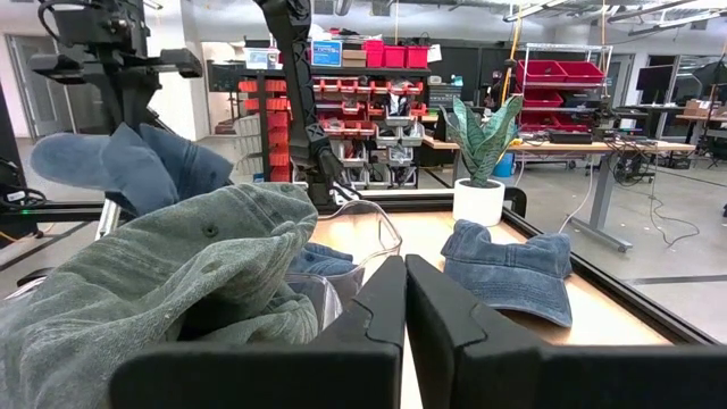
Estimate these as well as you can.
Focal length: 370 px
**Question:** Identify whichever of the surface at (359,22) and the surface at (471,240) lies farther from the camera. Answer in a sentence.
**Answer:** It would be the surface at (359,22).

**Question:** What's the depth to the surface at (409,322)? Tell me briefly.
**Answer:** Close to 0.09m.

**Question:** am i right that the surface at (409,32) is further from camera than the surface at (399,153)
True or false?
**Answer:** True.

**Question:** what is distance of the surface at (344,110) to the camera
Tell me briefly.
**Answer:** About 2.30m from the camera.

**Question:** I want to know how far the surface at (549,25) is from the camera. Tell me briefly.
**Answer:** 4.72m, roughly.

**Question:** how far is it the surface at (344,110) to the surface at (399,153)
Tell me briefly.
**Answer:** 0.44m or so.

